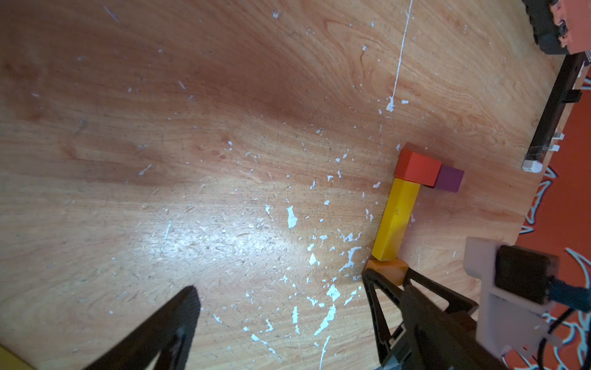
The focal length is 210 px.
Would the red-orange block seen at (417, 168) be left of centre in a horizontally flipped copy of this image?
=> Yes.
Seen from the wrist camera, if the red-orange block seen at (417, 168) were carried over to a box held by the gripper, which way would the red-orange block seen at (417, 168) move, right or left?
=> Left.
